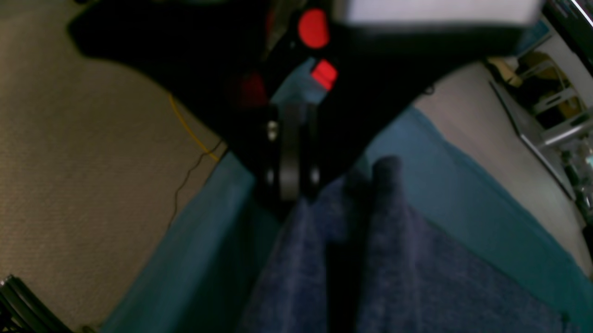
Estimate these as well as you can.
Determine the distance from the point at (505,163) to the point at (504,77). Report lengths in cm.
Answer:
Best guess: 79.0 cm.
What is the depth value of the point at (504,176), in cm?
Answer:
Its depth is about 35.3 cm.
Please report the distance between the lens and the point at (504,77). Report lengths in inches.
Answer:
Depth: 37.1 in.
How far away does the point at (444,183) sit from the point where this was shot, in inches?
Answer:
Roughly 9.2 in from the viewpoint.
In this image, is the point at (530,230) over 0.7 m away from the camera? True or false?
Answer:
false
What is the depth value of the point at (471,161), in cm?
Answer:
29.5 cm.
